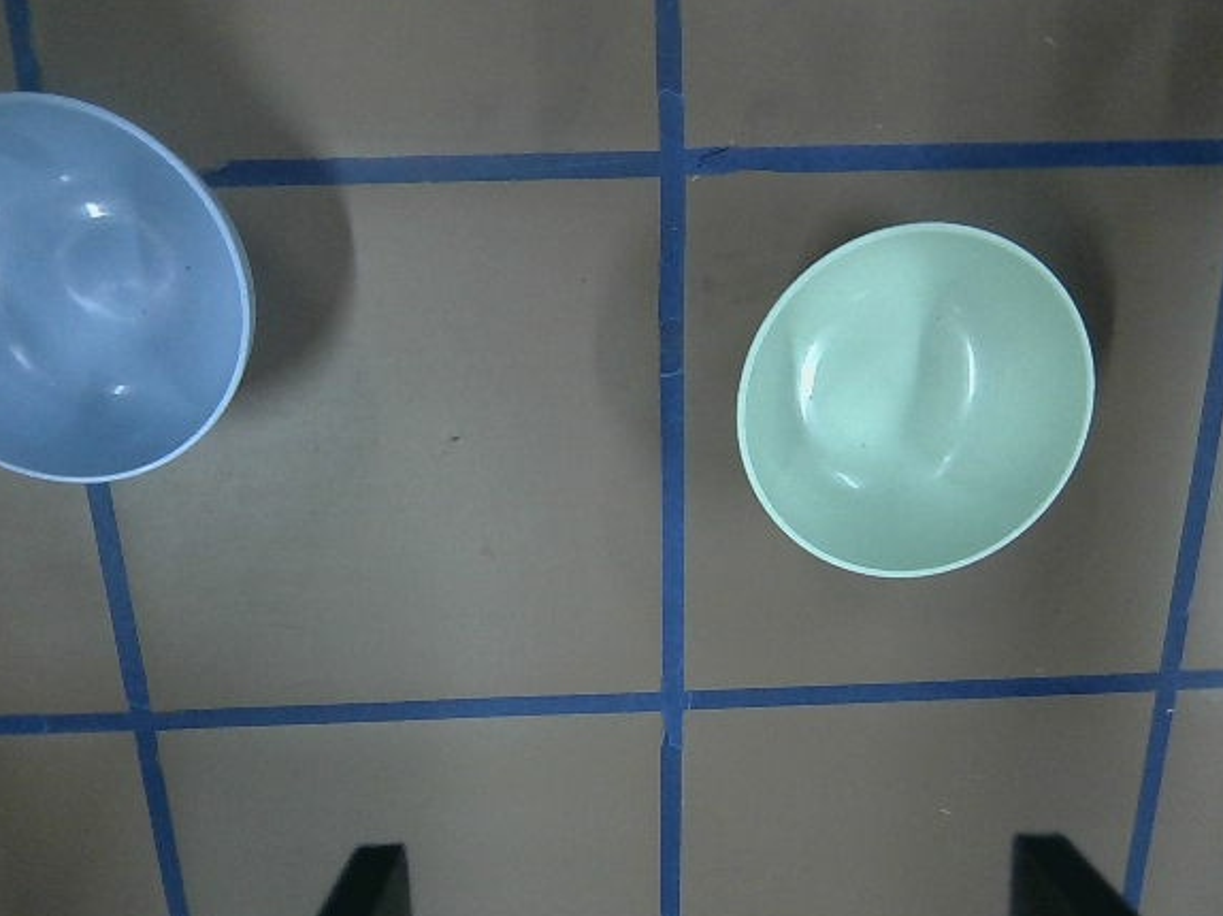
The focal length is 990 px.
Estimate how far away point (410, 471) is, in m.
0.429
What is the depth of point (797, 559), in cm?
45.0
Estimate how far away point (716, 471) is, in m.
0.435
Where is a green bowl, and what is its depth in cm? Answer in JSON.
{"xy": [917, 382], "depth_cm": 42.1}
